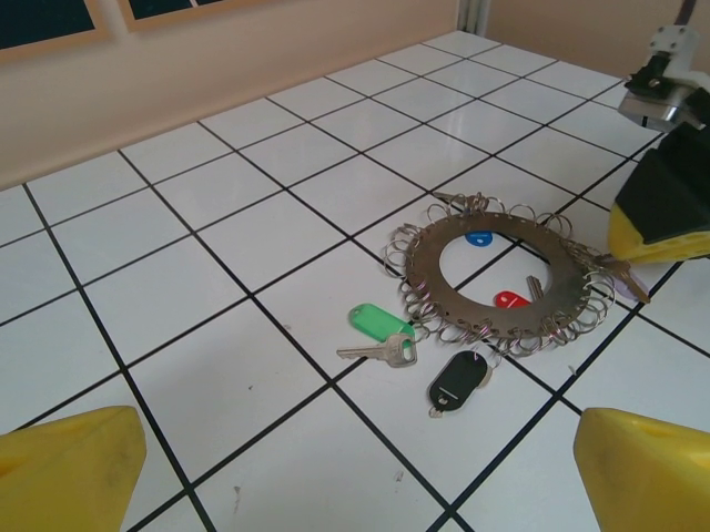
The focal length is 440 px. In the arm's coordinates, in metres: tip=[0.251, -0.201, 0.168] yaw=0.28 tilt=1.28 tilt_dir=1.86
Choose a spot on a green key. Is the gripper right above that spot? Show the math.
Green key: at (379, 324)
Going straight down, the gripper lands: below the image
Offset right in the image ≈ 0.013 m
Offset up in the image ≈ 0.153 m
Image right, in the arm's axes = (cos(yaw), sin(yaw)) = (cos(0.28), sin(0.28)) = (0.961, 0.276)
Image up, in the arm's axes = (-sin(yaw), cos(yaw)) = (-0.276, 0.961)
Move = offset right × image right + offset up × image up = 0.013 × (0.961, 0.276) + 0.153 × (-0.276, 0.961) = (-0.030, 0.151) m
Goal = tip + move = (0.251, -0.201) + (-0.030, 0.151) = (0.221, -0.050) m
Distance to move = √((-0.030)² + 0.151²) = 0.154 m
Lined up (within 0.02 m)? 0.154 ≥ 0.02, so no
